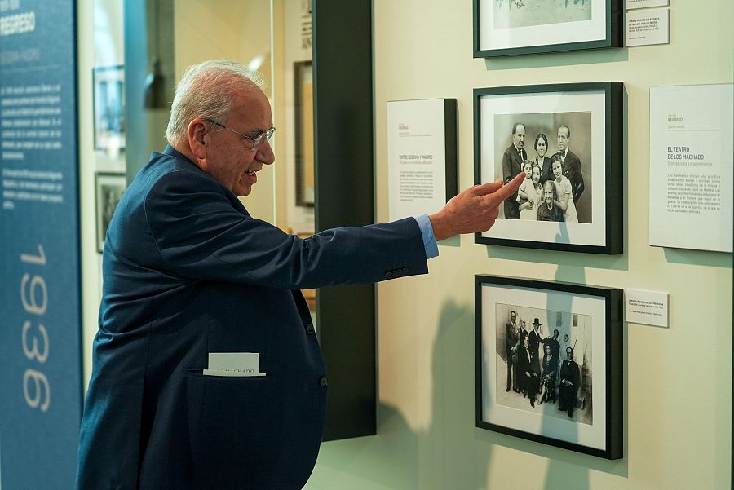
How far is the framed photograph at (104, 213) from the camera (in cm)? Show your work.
Edge pixels: (99, 172), (101, 252)
Actual size ≈ 33.3 cm
Size in the image = √((101 − 99)² + (252 − 172)²) = 80 px
Focal length ≈ 990 px
Depth = focal length × actual size ÷ size in the image = 990 × 33.3 ÷ 80 = 412.1 cm
